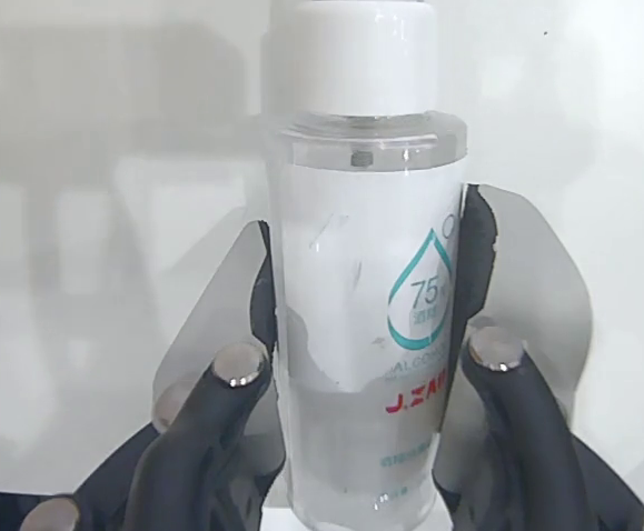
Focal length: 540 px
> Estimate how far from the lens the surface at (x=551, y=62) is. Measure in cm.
I'd say 12.4 centimeters.
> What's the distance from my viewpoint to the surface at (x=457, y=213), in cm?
About 10.7 centimeters from the camera.
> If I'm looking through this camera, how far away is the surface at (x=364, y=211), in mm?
Roughly 96 millimeters.
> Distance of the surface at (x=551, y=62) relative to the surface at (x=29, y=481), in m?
approx 0.206 meters
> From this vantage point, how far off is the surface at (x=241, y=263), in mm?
Its depth is about 114 millimeters.
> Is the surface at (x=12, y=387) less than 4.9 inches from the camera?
No.
